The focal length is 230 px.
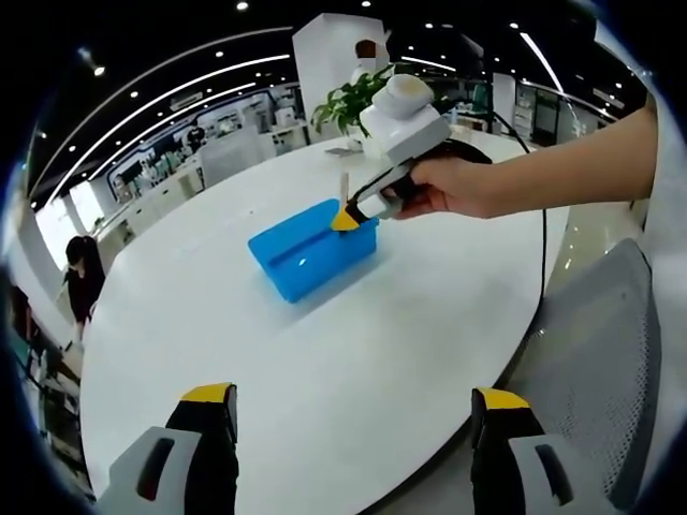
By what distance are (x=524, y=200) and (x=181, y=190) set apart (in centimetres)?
277.2

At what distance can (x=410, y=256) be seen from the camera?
1.081 feet

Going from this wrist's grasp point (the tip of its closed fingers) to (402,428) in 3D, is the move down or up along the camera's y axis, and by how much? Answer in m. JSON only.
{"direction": "down", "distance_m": 0.080}

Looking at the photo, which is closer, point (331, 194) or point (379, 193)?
point (379, 193)

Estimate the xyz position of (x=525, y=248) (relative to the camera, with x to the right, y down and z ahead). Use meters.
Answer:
(0.298, -0.052, 0.315)

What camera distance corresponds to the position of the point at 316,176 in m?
0.634

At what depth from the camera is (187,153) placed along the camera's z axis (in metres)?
3.482

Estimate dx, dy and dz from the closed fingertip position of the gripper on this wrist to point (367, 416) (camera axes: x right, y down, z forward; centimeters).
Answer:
(0.7, 7.2, 6.8)

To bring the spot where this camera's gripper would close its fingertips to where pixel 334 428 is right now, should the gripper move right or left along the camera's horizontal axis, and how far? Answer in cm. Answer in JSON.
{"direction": "left", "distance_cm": 2.4}

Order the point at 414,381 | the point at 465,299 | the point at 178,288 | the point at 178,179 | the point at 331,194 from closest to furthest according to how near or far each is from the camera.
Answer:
the point at 414,381
the point at 465,299
the point at 178,288
the point at 331,194
the point at 178,179

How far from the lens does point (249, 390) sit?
0.210 m

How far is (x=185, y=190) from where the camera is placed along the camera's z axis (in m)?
1.890

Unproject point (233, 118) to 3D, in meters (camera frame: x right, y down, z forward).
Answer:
(-2.913, -3.780, 3.783)

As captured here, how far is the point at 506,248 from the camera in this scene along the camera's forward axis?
32.1cm

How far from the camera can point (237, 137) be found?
1.188 m

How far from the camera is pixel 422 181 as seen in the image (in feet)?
0.640

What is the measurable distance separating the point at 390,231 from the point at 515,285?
0.225m

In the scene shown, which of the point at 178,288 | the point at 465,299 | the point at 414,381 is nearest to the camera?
the point at 414,381

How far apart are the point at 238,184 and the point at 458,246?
803mm

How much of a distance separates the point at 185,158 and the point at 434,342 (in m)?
5.845

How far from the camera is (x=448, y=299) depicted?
0.267 metres

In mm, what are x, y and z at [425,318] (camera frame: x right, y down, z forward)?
(81, 47, 254)

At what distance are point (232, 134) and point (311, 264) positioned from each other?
5.056ft

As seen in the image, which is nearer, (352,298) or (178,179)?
(352,298)

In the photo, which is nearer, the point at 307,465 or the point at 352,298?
the point at 307,465

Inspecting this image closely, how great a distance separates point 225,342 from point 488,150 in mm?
1143

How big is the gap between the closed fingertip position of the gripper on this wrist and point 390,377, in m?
0.108
